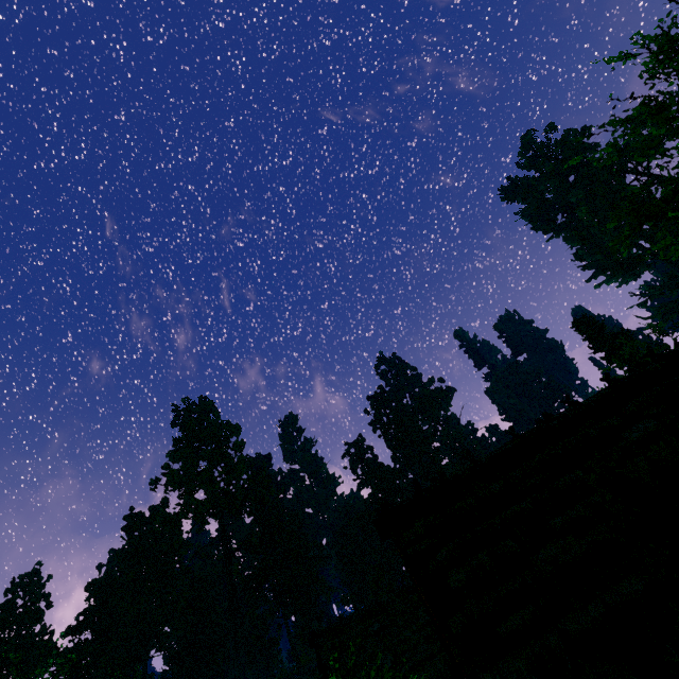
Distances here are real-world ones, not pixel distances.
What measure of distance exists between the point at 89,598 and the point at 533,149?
11088cm

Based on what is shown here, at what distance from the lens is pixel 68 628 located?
140ft

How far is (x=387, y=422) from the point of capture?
70.5m

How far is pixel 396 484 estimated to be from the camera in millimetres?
65562

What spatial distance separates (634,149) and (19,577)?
114 m

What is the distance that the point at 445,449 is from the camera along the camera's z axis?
7719 cm

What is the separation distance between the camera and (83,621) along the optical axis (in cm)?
4384

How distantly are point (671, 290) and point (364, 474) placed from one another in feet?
233

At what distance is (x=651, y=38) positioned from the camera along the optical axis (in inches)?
434

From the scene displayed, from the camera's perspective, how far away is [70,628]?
42.5m

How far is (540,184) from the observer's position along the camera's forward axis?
2763 inches

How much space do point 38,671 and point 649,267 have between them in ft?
323

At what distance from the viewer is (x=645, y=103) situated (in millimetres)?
12523

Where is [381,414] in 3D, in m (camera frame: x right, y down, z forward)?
(8.92, 15.92, 72.25)

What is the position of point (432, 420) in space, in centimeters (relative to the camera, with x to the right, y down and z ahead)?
(1940, 1696, 7094)

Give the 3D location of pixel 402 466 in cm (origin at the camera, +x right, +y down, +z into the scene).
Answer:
(1407, 2826, 7569)
